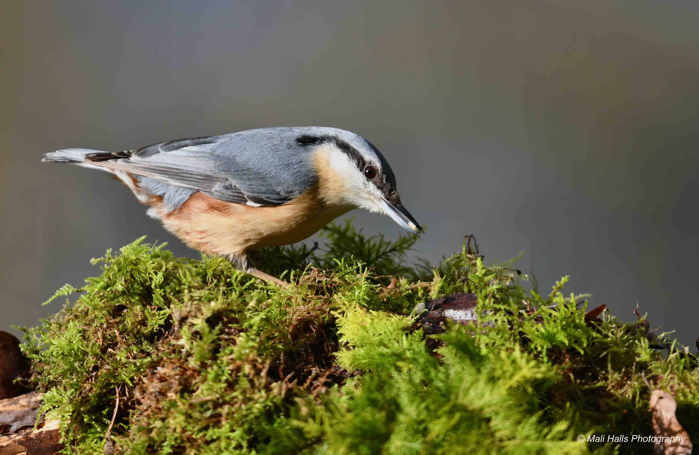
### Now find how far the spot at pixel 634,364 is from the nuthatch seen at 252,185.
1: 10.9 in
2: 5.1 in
2

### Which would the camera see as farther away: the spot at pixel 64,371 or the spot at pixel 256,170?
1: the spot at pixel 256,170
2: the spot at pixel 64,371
1

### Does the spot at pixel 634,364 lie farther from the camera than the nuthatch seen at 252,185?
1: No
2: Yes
1

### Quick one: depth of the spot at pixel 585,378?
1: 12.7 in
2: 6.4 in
2

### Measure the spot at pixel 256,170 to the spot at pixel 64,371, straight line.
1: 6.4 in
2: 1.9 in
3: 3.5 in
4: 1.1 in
3

